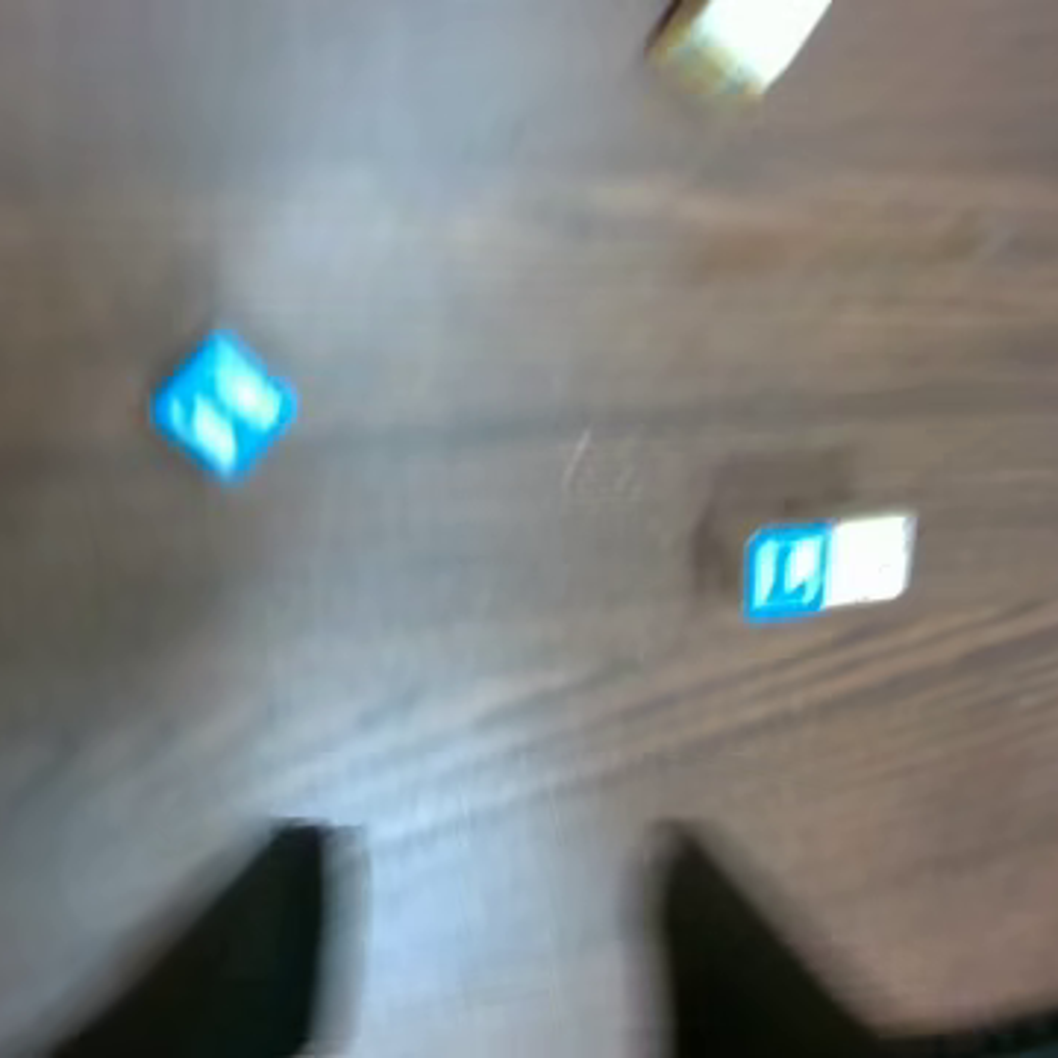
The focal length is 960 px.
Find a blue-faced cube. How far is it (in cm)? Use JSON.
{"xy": [224, 401], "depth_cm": 25.7}
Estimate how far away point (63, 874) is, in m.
0.31
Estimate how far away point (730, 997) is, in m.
0.06
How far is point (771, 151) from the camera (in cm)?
31.1
